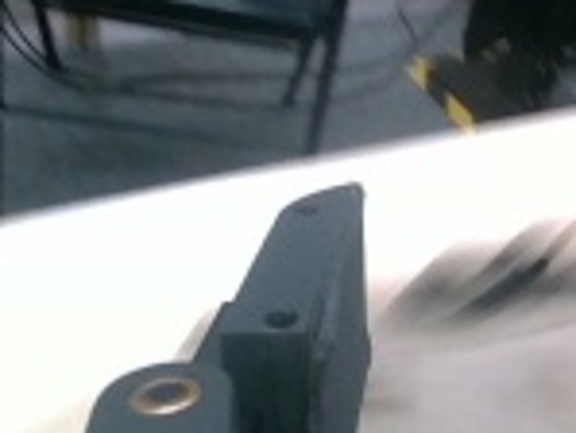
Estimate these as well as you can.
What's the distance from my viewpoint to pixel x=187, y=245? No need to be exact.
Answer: Approximately 0.40 m
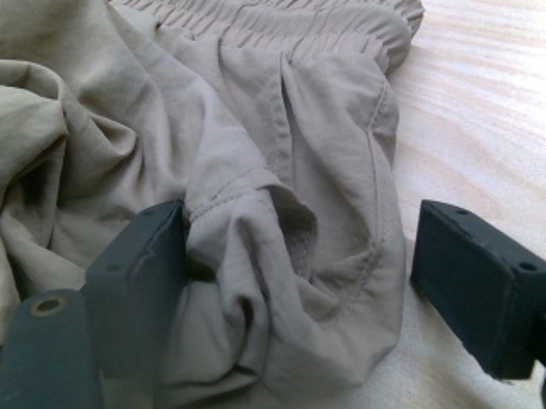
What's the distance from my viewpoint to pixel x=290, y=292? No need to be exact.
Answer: Approximately 0.08 m
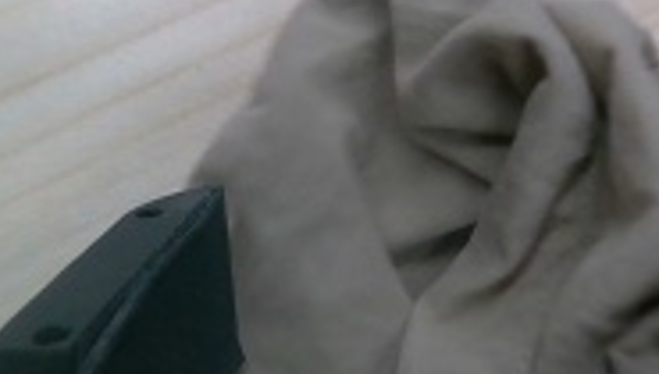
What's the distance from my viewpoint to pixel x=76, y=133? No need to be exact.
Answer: Approximately 0.16 m
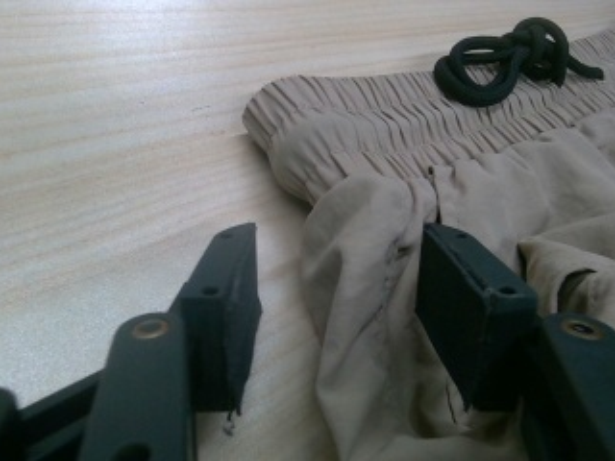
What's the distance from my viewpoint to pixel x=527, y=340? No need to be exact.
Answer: Approximately 0.07 m
